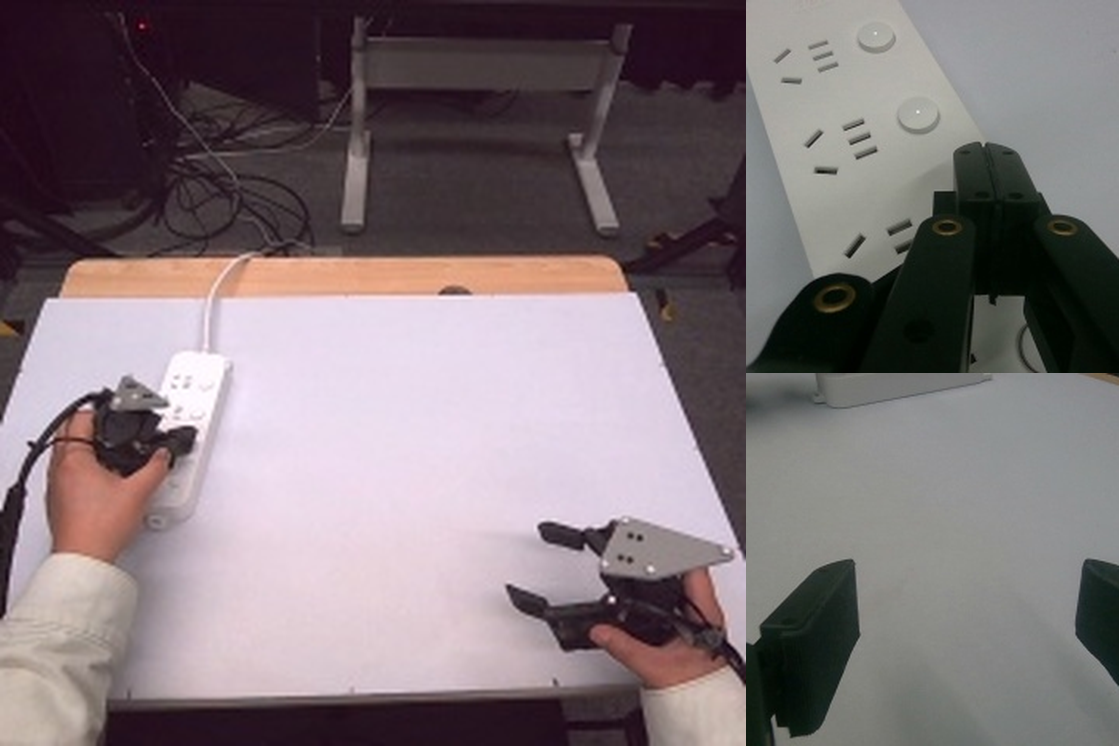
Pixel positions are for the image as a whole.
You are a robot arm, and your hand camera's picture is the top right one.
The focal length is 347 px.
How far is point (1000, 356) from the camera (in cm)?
8.4
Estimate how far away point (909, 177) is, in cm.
11.4
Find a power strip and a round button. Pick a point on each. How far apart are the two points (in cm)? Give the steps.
Power strip: at (820, 102), depth ≈ 12.5 cm
Round button: at (917, 117), depth ≈ 12.2 cm
Difference in the image plane ≈ 3.6 cm
Depth difference = 12.5 − 12.2 = 0.3 cm
Straight-line distance = √(difference in the image plane² + depth difference²) = √(3.6² + 0.3²) = 3.6 cm
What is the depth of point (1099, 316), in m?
0.054
